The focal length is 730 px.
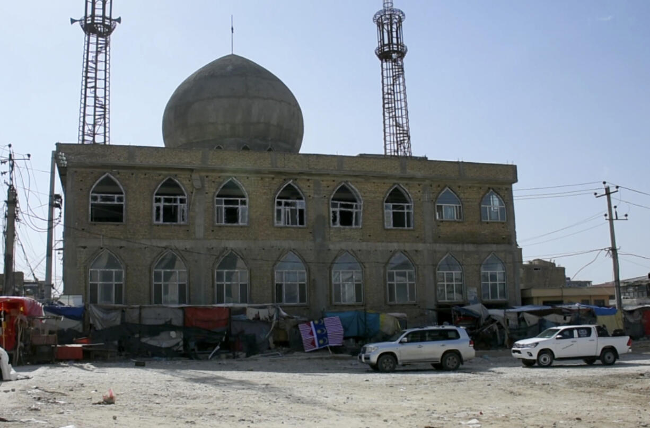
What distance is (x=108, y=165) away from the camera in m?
29.9

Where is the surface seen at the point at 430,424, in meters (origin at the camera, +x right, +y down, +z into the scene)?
(1.61, 3.21, 11.20)

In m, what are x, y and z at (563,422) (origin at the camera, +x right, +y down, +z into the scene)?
(3.69, 3.23, 11.33)

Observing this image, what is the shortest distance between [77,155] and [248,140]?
818 cm

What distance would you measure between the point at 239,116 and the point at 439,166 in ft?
31.6

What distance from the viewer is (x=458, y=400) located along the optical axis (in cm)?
1416

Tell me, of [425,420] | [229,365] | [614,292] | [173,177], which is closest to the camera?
[425,420]

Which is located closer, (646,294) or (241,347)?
(241,347)

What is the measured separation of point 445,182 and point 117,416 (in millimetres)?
24870

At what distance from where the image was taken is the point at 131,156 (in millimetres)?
30234

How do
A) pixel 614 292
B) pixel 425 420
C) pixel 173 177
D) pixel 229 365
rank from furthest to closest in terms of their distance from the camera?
pixel 614 292, pixel 173 177, pixel 229 365, pixel 425 420

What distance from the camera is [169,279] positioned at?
3000 cm

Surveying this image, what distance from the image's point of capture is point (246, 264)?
101 ft

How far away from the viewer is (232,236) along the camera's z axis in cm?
3089

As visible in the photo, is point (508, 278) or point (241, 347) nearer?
point (241, 347)

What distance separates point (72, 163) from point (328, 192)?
10802 millimetres

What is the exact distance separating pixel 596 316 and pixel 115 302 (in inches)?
792

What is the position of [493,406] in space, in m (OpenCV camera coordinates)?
(3.05, 3.49, 13.29)

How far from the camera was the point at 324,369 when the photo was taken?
22.8m

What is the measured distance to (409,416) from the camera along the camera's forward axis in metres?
12.1

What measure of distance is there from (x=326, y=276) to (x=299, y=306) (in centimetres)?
178

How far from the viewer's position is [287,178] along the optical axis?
105 feet

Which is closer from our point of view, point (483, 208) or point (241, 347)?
point (241, 347)
